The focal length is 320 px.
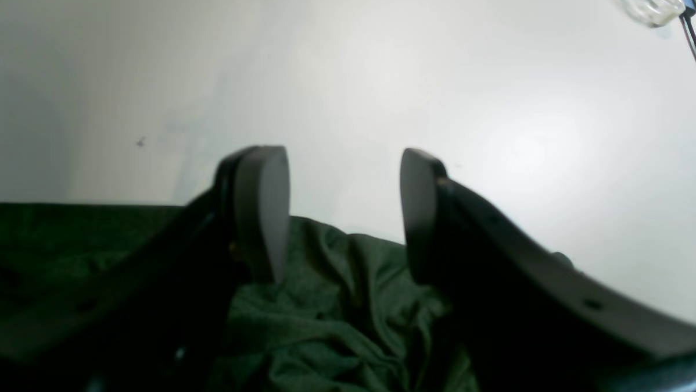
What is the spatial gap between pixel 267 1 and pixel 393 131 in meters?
0.141

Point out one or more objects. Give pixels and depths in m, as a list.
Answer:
- cloth [333,323]: 0.198 m

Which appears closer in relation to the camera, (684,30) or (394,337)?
(394,337)

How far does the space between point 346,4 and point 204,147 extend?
0.516 ft

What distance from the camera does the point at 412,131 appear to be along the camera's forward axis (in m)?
0.235

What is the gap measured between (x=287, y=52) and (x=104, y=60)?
12.9cm

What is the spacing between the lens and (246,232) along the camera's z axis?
0.083 m

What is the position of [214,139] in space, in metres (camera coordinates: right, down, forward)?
(-0.092, -0.039, 0.217)

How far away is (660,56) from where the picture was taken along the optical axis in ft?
0.910

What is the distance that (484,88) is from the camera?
250 mm

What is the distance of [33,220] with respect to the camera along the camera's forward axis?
189 millimetres

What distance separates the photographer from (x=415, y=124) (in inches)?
9.31

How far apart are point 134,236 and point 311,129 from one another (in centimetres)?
13.2

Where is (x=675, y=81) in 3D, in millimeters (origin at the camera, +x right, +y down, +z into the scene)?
(283, -99, 273)

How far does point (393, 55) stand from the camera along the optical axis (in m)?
0.247

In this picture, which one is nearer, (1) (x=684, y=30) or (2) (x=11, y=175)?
(2) (x=11, y=175)

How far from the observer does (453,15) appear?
26.2cm
